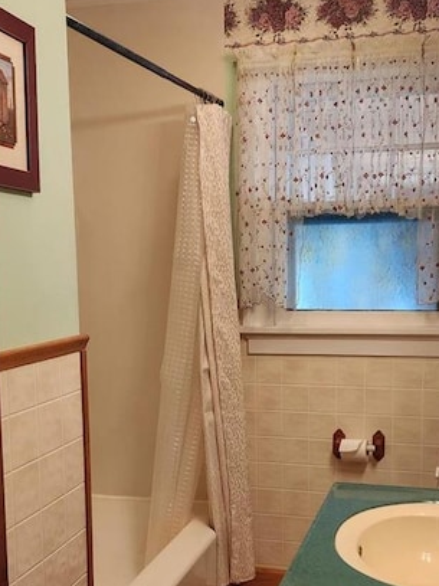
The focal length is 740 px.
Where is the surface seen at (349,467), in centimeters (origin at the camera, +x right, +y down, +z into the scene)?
(54, 73, 299)

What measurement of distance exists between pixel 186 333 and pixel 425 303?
0.96 m

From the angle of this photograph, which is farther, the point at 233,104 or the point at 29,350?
the point at 233,104

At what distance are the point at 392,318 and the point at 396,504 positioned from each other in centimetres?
129

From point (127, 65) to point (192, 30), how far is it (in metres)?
0.30

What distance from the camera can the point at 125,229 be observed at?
3218 millimetres

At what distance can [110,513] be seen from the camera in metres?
3.20

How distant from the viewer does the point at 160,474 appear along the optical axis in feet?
9.21

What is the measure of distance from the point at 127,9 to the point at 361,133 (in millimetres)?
1121

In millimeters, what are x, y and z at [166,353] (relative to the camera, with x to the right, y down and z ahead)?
(-203, 236, 2828)

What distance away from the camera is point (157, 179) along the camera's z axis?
317cm

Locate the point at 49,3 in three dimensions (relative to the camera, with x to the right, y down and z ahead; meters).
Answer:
(-0.36, -0.61, 1.65)

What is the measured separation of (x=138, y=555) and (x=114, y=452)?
0.46 m

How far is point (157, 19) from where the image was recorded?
10.4ft

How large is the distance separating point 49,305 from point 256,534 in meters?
1.86

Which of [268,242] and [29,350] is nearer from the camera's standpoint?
[29,350]

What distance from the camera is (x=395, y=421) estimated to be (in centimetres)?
295

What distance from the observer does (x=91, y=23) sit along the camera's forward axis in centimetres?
323

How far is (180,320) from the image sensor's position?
2803mm

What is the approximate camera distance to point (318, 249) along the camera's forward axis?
10.2 feet
